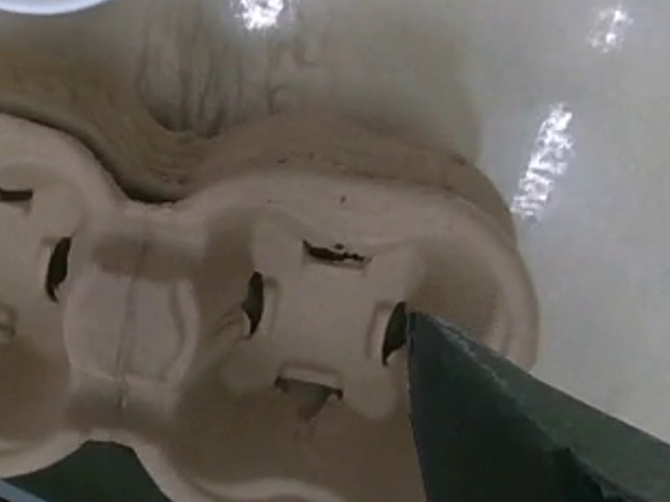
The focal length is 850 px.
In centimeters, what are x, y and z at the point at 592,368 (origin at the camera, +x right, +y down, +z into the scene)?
(9.8, 4.4, 34.3)

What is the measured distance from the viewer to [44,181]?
0.831 ft

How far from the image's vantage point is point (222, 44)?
28.5 centimetres

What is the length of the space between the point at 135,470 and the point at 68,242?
135mm

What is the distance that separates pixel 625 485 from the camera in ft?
0.256

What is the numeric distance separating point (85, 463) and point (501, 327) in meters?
0.197

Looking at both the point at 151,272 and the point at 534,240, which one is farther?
the point at 534,240

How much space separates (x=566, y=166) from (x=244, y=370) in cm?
13.0

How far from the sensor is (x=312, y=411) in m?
0.271

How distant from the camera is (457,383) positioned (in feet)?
0.390

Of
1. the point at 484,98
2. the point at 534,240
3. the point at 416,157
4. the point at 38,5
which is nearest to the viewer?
the point at 38,5

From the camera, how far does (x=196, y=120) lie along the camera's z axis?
299 mm

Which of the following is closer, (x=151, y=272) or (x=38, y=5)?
(x=38, y=5)

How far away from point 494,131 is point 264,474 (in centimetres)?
13.8

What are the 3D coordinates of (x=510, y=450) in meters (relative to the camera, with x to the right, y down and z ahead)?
(0.019, 0.022, 0.098)

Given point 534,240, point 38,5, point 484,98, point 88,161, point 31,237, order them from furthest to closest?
point 534,240
point 484,98
point 31,237
point 88,161
point 38,5

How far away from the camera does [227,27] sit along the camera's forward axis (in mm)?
282

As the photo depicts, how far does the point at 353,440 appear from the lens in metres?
0.265

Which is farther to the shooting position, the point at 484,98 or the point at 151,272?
the point at 484,98

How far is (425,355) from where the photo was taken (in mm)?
136

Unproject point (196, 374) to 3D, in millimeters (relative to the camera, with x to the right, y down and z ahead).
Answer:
(-40, 36, 247)

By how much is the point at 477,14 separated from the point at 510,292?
0.324ft

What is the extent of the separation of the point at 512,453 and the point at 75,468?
0.281 meters
